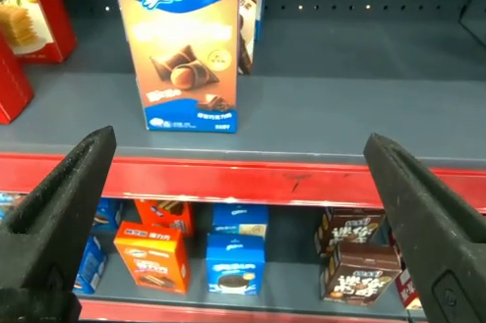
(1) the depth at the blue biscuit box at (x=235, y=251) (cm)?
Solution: 55.6 centimeters
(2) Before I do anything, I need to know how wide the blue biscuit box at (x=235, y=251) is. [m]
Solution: 0.097 meters
